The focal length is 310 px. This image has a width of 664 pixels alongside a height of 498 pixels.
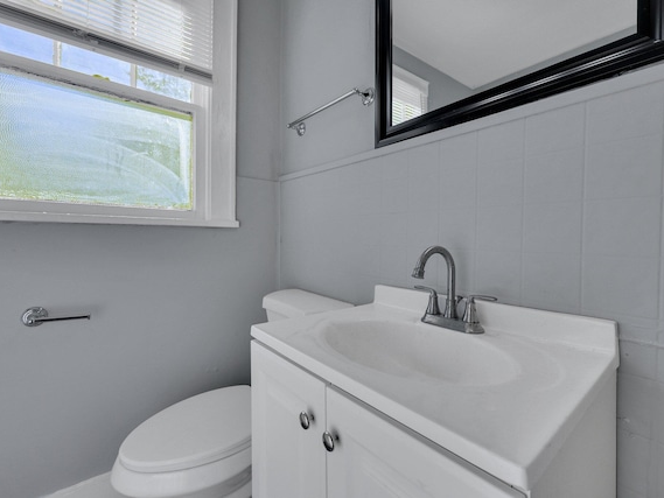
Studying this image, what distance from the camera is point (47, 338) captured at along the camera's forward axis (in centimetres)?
104

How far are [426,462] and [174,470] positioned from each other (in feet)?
2.51

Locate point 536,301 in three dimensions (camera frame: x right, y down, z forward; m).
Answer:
(0.47, 0.12, 0.70)

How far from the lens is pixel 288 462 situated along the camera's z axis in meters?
0.64

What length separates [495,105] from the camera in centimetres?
76

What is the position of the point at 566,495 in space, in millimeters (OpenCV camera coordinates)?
(295, 310, 385)

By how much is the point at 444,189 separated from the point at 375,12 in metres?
0.71

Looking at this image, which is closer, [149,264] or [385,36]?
[385,36]

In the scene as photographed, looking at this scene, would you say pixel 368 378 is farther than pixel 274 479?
No

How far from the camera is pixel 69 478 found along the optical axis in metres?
1.08

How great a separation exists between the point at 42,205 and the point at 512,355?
1457 millimetres

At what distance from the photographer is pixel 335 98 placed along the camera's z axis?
1265mm

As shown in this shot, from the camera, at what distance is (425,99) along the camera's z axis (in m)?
0.92

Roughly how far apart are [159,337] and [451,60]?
4.67ft

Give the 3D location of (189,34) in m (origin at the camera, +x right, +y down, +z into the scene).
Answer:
(-0.61, -0.92, 1.32)

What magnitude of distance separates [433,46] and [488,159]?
41 cm

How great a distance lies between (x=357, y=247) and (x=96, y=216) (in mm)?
929

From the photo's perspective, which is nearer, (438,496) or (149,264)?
(438,496)

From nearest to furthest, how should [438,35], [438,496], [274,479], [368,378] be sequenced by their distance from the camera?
[438,496] < [368,378] < [274,479] < [438,35]

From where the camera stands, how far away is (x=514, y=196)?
0.73 m

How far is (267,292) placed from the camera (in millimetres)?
1540

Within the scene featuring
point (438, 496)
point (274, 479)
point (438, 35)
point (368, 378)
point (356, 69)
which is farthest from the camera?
point (356, 69)

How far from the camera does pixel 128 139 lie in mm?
1222
